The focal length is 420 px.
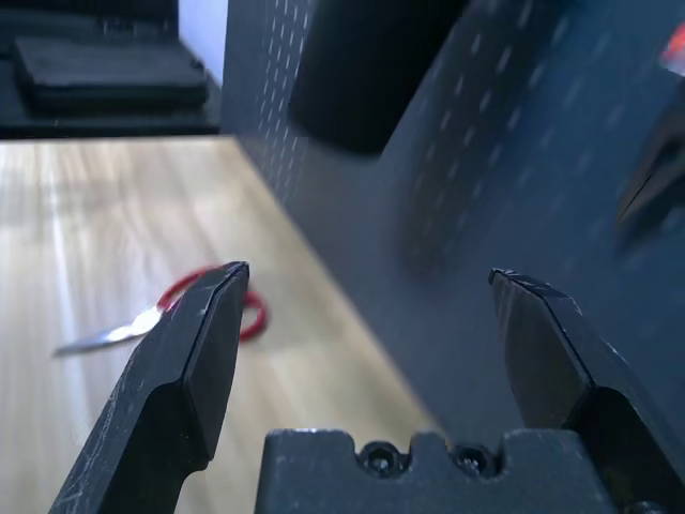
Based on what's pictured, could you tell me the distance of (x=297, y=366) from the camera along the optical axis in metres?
0.360

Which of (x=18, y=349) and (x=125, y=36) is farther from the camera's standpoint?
(x=125, y=36)

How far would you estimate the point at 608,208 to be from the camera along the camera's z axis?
20.7cm

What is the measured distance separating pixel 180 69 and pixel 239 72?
1.409ft

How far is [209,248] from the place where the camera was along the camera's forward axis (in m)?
0.445

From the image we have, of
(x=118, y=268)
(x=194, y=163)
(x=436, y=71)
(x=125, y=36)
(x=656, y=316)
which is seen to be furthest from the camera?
(x=125, y=36)

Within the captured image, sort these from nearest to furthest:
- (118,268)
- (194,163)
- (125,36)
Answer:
(118,268) → (194,163) → (125,36)

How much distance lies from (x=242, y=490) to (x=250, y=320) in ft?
0.484

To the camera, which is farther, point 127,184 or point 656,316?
point 127,184

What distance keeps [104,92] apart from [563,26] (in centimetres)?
80.7

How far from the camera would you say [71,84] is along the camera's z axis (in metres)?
0.743

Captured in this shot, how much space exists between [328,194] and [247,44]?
0.262 metres

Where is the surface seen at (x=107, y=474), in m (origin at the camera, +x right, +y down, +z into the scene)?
(-0.035, 0.034, 0.064)

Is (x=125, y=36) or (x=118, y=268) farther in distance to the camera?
(x=125, y=36)

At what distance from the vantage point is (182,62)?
0.963 metres

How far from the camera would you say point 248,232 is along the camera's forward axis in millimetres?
481

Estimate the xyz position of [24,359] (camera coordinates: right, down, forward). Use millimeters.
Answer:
(-232, 78, 312)

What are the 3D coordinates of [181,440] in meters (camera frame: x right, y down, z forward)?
(-0.032, 0.038, 0.087)

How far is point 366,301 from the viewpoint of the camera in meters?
0.401

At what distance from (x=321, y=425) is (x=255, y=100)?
414 mm

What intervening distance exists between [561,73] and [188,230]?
37.4 centimetres

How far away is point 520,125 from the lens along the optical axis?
0.793 feet

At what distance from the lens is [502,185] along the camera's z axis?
0.258 meters
